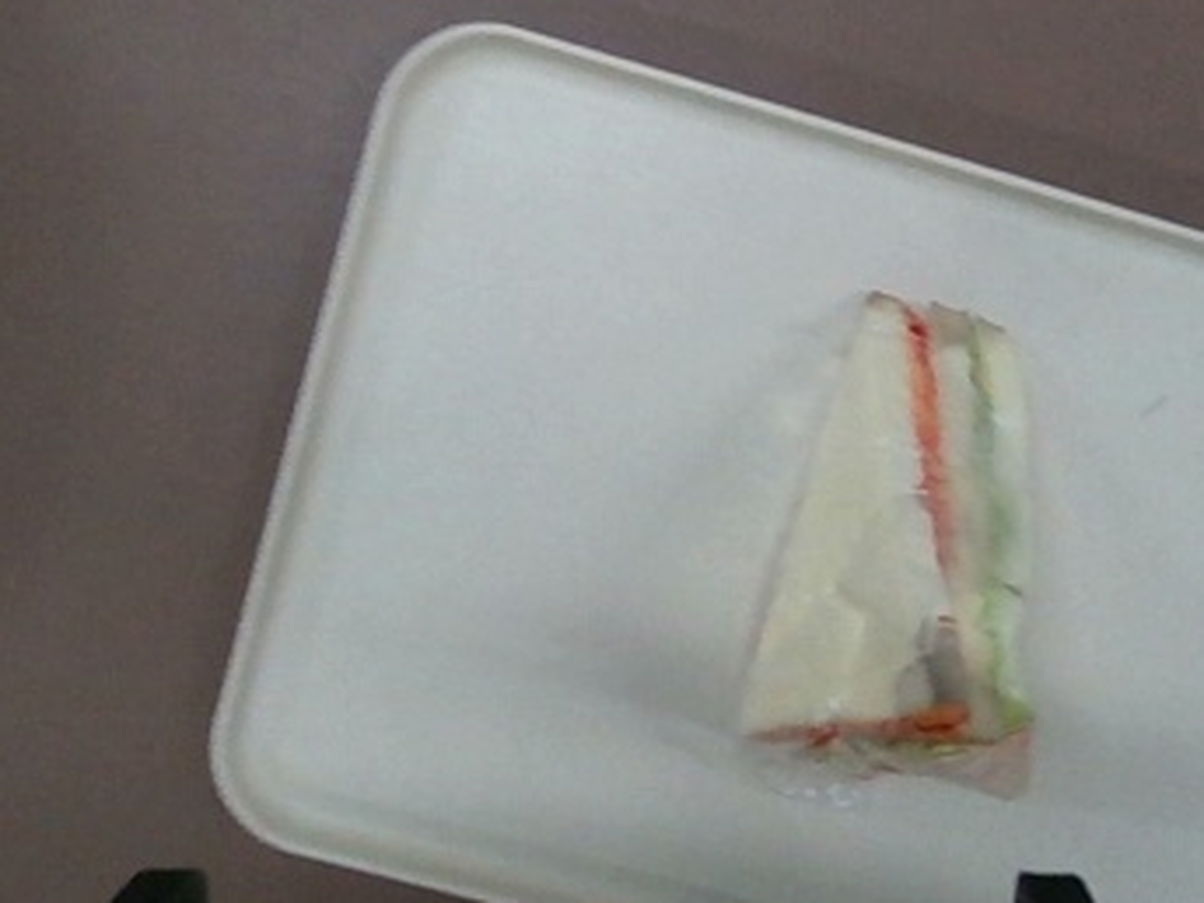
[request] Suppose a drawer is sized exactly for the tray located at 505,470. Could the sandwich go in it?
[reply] Yes.
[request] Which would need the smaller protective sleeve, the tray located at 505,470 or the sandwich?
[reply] The sandwich.
